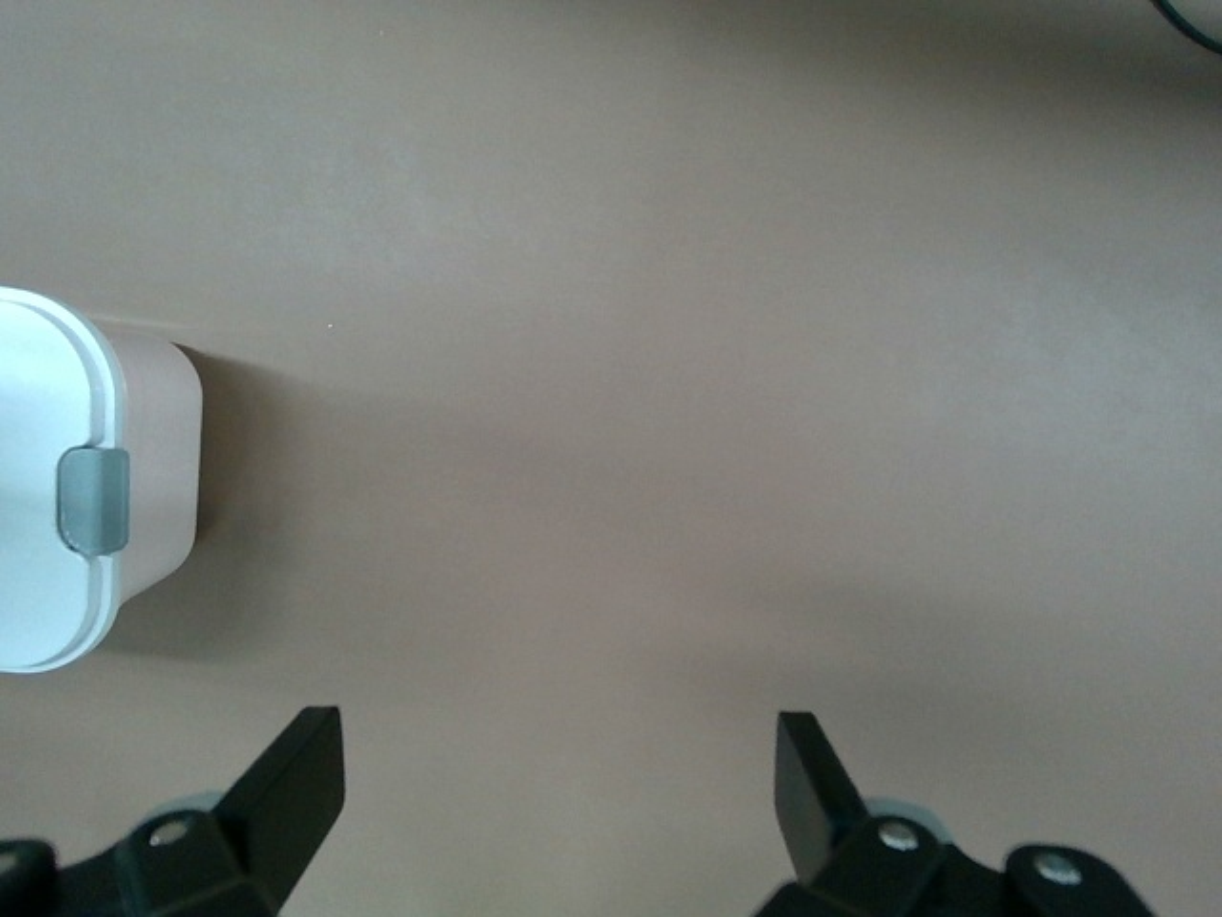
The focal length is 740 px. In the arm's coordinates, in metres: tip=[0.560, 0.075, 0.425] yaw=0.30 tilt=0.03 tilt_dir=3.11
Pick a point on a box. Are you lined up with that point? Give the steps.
Box: at (58, 505)
Spot straight below the gripper: (613, 479)
Offset right in the picture ≈ -0.332 m
Offset up in the picture ≈ 0.010 m, after correcting for the viewing angle (in raw pixels, the point is below the landing spot)
Picture right, in the arm's axes = (cos(yaw), sin(yaw)) = (cos(0.30), sin(0.30)) = (0.955, 0.296)
Picture up, in the arm's axes = (-sin(yaw), cos(yaw)) = (-0.296, 0.955)
Move = offset right · picture right + offset up · picture up = -0.332 · (0.955, 0.296) + 0.010 · (-0.296, 0.955) = (-0.320, -0.089) m
Target = tip + move = (0.560, 0.075) + (-0.320, -0.089) = (0.240, -0.014) m
Length of the move = √((-0.320)² + (-0.089)²) = 0.332 m
Lined up (within 0.02 m)? 0.332 ≥ 0.02, so no
